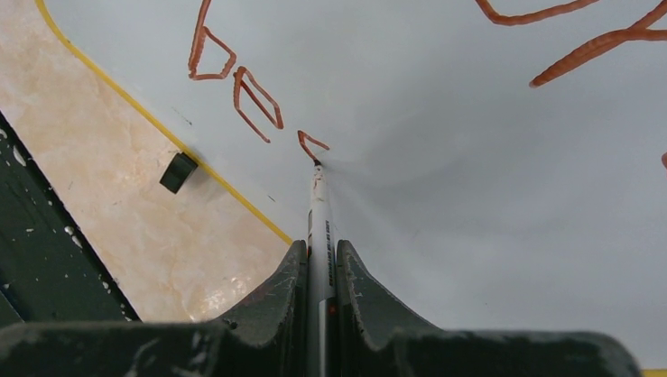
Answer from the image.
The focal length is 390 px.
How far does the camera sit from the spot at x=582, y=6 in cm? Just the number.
9.8

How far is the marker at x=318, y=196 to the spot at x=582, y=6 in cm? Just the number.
10.8

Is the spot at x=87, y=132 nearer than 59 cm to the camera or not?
yes

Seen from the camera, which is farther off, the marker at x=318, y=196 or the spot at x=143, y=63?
spot at x=143, y=63

